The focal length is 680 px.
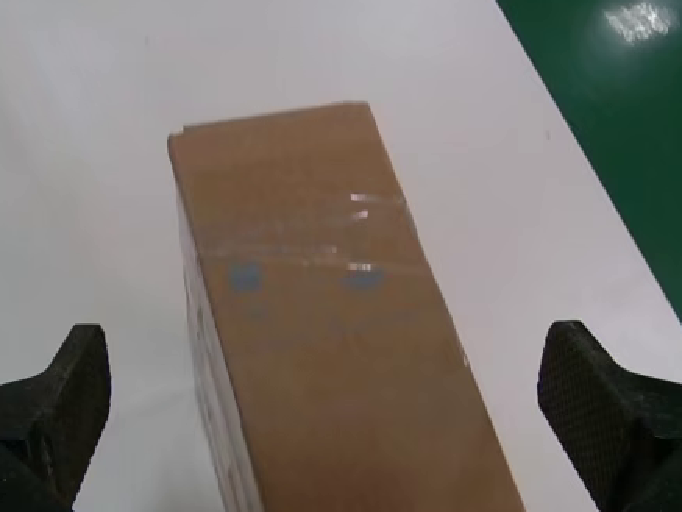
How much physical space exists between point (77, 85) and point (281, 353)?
0.36 m

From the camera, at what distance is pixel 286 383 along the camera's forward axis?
0.14 metres

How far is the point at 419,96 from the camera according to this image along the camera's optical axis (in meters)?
0.46

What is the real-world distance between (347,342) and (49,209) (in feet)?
1.04

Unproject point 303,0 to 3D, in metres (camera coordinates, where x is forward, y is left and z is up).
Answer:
(0.486, 0.027, 0.176)

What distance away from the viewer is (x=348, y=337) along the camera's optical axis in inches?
5.76

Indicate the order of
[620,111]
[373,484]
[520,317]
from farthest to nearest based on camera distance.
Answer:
[620,111] > [520,317] > [373,484]

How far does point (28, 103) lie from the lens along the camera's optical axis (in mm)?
434

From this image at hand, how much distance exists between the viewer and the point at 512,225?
0.43 metres

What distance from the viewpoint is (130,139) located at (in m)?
0.43

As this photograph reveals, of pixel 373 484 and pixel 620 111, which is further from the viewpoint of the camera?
pixel 620 111

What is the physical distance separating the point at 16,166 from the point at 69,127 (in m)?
0.04

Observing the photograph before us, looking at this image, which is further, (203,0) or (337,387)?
(203,0)

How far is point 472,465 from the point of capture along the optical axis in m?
0.14

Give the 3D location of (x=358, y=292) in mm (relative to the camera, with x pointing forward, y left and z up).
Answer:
(151, -3, -8)

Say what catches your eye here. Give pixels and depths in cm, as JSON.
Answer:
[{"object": "box", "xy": [347, 373], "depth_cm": 14.3}]

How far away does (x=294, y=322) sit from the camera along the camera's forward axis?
146 mm

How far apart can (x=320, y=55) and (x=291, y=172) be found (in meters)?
0.33
